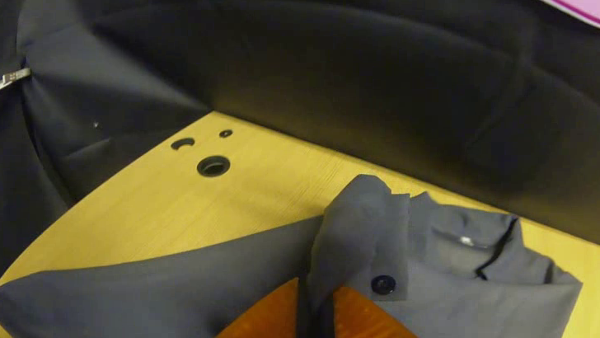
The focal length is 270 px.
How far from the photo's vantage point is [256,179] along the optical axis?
38.7cm

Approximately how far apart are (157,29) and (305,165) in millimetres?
349

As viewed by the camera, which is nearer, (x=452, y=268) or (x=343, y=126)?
(x=452, y=268)

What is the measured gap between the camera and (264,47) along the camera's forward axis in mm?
279

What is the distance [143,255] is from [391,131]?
13.97 inches

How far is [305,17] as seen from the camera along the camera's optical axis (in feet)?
0.72

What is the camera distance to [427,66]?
0.686 ft

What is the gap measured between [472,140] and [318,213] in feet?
0.72

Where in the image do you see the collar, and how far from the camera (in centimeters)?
(480, 244), 26.6 centimeters

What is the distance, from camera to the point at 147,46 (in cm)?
36.2

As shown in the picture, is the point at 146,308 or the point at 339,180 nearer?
the point at 146,308

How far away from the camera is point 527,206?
0.29m

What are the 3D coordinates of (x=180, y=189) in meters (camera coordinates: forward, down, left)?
(0.364, 0.034, 0.178)

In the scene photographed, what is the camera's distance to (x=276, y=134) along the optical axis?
18.85 inches

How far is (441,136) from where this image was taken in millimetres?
278

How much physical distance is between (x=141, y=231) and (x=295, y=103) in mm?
288

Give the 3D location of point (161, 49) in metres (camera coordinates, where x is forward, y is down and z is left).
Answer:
(0.358, -0.228, 0.235)

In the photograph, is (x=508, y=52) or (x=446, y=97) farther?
(x=446, y=97)
